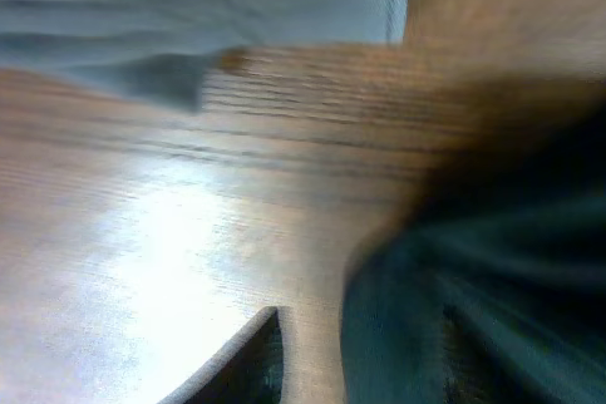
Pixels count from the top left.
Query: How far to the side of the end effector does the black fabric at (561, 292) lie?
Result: Right by 64 millimetres.
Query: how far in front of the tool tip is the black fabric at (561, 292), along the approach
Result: 31 millimetres.
